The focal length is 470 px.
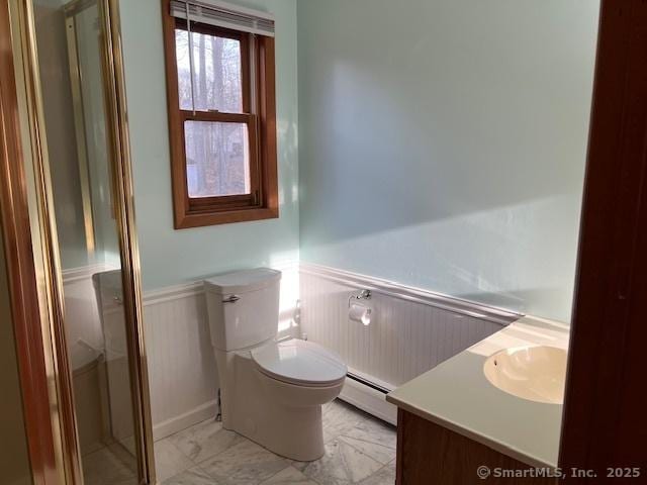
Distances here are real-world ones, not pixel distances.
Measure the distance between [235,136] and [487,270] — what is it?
1.54 metres

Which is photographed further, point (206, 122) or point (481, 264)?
point (206, 122)

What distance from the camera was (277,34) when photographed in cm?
269

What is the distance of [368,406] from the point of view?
2674 mm

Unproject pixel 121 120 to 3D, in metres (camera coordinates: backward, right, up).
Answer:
(-1.40, -0.60, 0.36)

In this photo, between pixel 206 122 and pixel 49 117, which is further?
pixel 206 122

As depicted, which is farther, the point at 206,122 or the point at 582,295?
the point at 206,122

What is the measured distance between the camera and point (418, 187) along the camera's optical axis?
2309 millimetres

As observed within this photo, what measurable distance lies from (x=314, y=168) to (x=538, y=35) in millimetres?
1364

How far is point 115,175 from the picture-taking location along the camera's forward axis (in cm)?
141

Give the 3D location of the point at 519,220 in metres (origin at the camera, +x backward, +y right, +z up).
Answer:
(-1.98, 0.82, 0.09)

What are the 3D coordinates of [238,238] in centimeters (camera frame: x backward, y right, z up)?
(-270, -49, 2)

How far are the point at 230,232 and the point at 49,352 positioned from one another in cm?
182

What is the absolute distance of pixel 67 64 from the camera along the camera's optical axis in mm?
1214

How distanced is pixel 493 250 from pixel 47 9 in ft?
5.86

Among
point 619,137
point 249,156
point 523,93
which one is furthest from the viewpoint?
point 249,156

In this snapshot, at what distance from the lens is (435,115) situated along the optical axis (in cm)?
220

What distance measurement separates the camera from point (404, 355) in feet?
8.05

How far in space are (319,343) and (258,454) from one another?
0.77 meters

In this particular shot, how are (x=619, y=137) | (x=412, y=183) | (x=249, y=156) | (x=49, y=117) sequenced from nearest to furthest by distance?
(x=619, y=137) < (x=49, y=117) < (x=412, y=183) < (x=249, y=156)

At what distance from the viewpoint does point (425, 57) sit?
7.22 ft

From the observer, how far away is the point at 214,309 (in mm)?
2461

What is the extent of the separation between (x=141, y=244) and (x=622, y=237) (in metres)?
2.20
